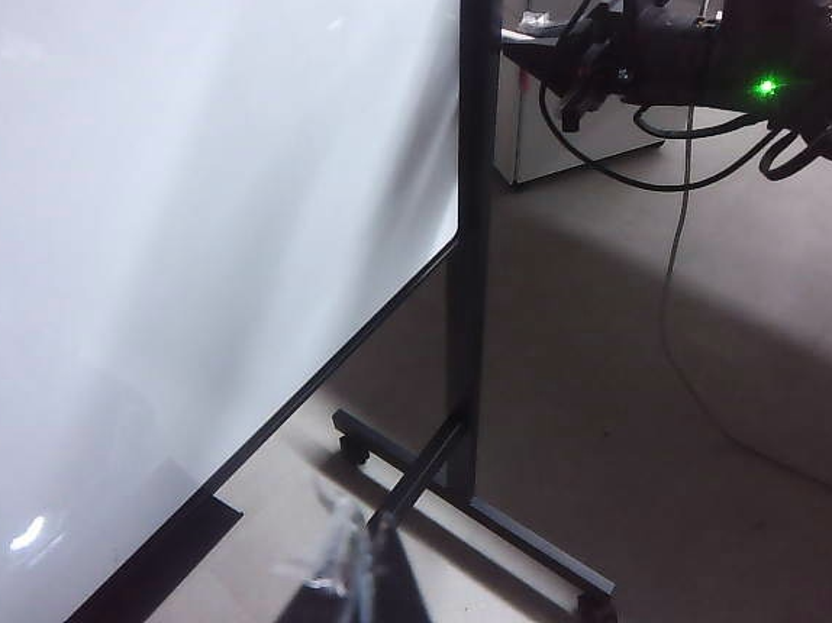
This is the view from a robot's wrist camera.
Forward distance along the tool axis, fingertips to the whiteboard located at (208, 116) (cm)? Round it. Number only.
26

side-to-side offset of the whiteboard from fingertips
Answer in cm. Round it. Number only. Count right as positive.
-10

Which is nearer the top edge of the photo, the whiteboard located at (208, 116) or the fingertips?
the whiteboard located at (208, 116)

